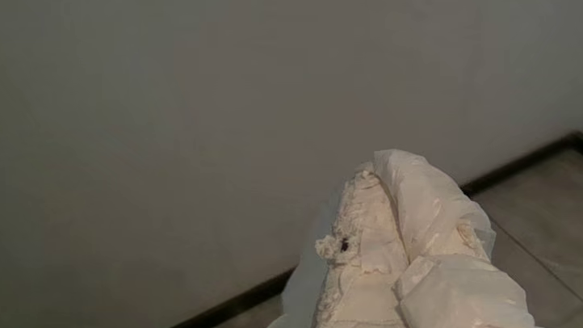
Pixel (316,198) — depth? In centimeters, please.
It's roughly 98.3 centimeters from the lens.
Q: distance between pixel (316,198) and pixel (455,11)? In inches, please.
Best guess: 16.2 inches.
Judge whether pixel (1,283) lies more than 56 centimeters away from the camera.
Yes.
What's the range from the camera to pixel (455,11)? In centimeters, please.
It's 89.8 centimeters away.
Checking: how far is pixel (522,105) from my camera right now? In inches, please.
44.8 inches, roughly.
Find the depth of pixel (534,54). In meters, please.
Depth: 1.061 meters.
